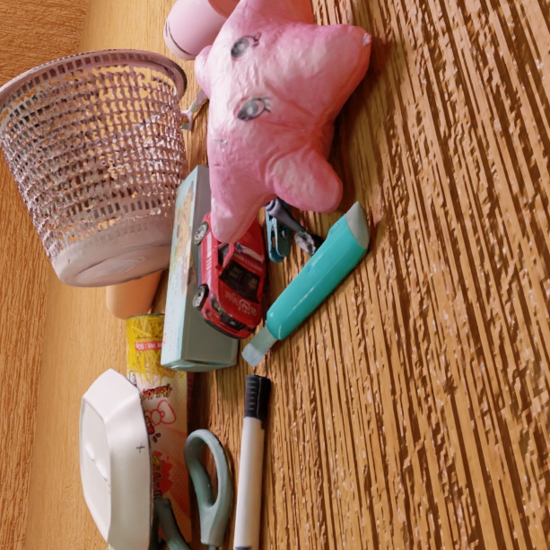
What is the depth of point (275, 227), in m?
0.601
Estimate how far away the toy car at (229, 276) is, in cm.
64.0
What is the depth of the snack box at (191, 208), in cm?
72.5
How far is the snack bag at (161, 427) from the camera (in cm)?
79.8
